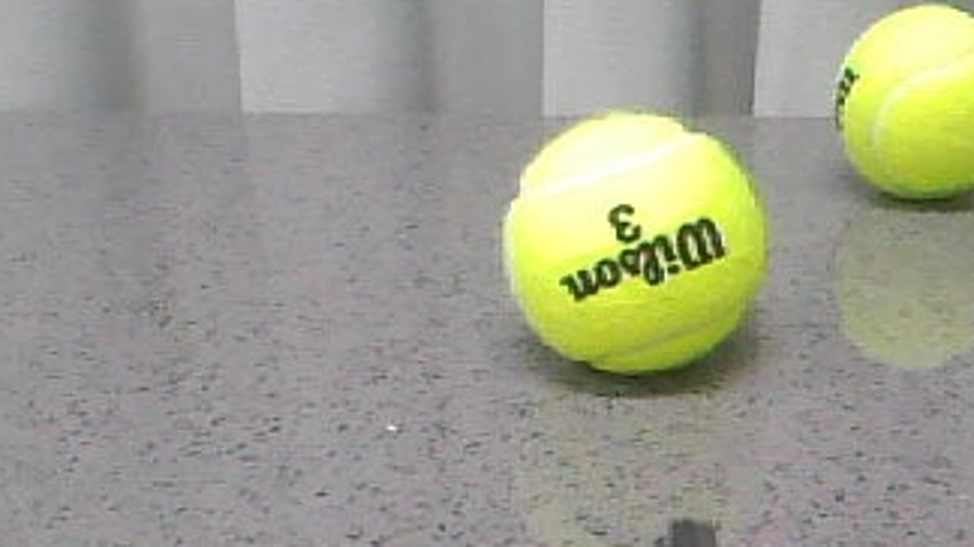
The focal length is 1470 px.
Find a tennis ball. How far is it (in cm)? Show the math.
Location: (635, 223)
Opposite edges: (517, 190), (749, 297)
Span in pixels = √((749 − 517)² + (297 − 190)²) = 255 px
Physical span ≈ 6.8 cm
Distance from the camera = focal length × physical span ÷ span in pixels = 1470 × 6.8 ÷ 255 = 39.2 cm
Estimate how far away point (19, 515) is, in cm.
34.1
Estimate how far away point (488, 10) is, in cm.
67.1
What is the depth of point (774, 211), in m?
0.54
